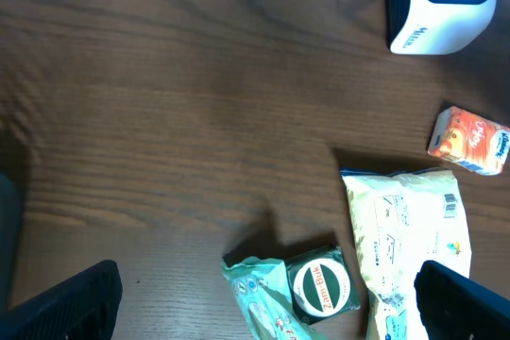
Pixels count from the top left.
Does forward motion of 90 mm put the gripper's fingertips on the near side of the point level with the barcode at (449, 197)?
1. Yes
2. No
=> 1
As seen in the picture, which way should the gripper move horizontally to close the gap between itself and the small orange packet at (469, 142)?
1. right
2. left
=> 1
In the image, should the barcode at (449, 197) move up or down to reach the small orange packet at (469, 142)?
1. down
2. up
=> 2
